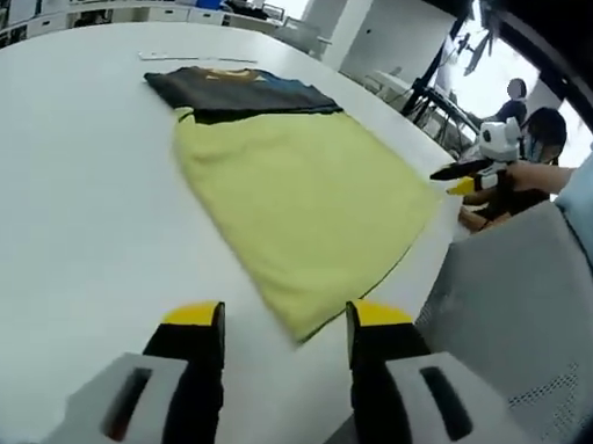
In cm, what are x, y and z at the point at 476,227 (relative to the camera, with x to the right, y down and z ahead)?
(66.4, 3.8, 72.4)

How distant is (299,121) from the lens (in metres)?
0.337

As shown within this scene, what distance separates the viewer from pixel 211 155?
21.0cm

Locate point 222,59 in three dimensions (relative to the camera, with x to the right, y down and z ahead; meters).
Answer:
(-0.163, -0.361, 0.441)

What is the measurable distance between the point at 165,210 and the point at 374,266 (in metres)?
0.176

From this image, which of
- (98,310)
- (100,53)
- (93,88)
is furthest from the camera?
(100,53)

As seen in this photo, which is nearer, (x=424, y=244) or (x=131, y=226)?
(x=131, y=226)

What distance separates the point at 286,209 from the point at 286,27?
3.043 m

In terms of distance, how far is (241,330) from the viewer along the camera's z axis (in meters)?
0.130

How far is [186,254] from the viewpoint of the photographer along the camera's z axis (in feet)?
0.481

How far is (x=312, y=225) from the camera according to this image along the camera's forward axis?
20.7 centimetres

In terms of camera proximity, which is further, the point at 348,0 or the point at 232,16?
the point at 348,0

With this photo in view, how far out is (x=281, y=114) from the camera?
33.1cm

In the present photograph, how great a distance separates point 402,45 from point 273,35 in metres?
2.873

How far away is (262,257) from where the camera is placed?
166mm

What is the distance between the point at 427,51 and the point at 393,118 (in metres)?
4.478

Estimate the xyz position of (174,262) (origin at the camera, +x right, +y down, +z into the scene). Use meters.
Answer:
(-0.076, 0.027, 0.139)

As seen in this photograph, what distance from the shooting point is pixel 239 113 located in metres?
0.281

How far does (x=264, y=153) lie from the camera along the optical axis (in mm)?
246

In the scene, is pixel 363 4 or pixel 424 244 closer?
pixel 424 244

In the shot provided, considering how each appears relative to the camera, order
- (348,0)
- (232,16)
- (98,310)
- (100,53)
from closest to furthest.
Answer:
(98,310)
(100,53)
(232,16)
(348,0)

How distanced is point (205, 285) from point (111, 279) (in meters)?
0.060

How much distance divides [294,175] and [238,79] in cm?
25.4
